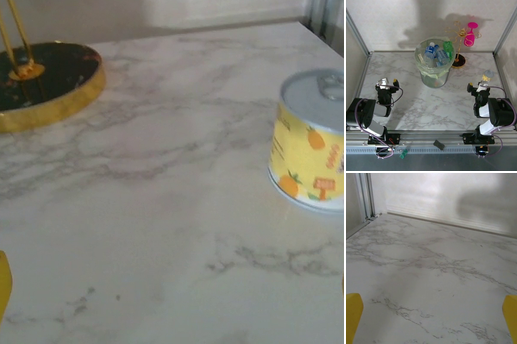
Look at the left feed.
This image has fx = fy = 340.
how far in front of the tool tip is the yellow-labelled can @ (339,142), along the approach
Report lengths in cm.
Projected onto the approach axis, the distance from the fingertips to the yellow-labelled can @ (339,142) comes to 9 centimetres.
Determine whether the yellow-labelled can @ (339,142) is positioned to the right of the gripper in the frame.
Yes
